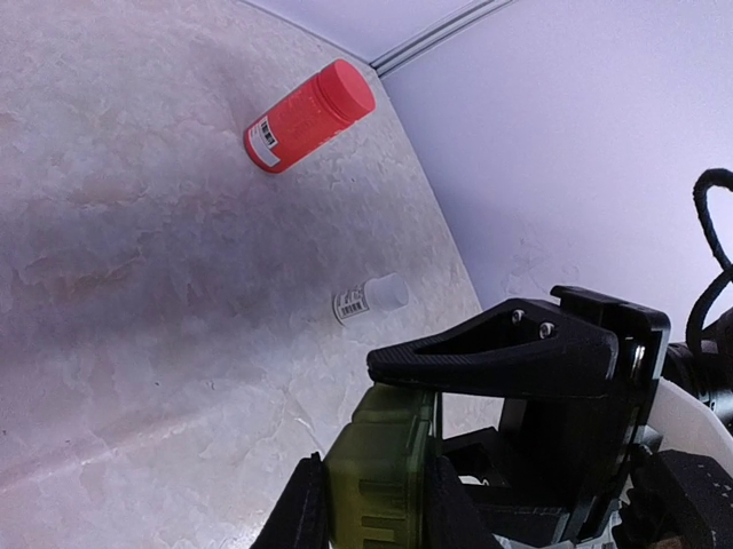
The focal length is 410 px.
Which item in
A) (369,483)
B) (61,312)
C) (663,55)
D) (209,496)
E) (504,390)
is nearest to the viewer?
(369,483)

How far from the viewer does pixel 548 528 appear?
0.395ft

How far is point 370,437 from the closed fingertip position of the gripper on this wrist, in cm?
1.5

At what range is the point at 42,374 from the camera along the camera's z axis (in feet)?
0.471

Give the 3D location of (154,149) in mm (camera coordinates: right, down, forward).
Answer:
(-148, -87, 244)

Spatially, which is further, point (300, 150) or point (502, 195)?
point (502, 195)

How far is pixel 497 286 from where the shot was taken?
0.748m

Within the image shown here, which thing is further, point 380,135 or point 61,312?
point 380,135

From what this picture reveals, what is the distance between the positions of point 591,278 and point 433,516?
2.340 ft

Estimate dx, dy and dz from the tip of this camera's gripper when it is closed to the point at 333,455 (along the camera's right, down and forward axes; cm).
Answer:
(-0.9, -1.2, -1.4)

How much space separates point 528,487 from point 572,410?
0.036 m

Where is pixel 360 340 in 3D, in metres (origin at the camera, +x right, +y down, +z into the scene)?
(-0.007, 0.059, 0.366)

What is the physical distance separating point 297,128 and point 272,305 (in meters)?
0.139

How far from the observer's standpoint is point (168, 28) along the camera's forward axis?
28.8cm

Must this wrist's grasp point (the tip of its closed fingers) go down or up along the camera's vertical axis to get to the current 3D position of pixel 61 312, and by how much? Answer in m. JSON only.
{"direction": "up", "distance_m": 0.032}

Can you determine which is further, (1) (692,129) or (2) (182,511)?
(1) (692,129)

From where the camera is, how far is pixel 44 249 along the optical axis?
16.2cm

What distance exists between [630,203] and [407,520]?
71.9 centimetres

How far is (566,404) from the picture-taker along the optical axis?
141 millimetres

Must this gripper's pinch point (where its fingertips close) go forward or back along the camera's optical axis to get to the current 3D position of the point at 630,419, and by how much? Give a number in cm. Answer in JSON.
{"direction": "forward", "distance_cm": 2.2}

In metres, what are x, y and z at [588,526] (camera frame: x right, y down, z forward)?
(0.090, 0.103, 0.126)

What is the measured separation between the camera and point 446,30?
68.4 centimetres

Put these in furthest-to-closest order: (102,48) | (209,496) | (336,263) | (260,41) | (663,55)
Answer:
1. (663,55)
2. (260,41)
3. (336,263)
4. (102,48)
5. (209,496)

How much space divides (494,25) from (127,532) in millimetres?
882

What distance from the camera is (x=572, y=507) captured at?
12.1 cm

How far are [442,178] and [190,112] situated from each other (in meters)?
0.565

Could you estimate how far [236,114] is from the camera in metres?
0.331
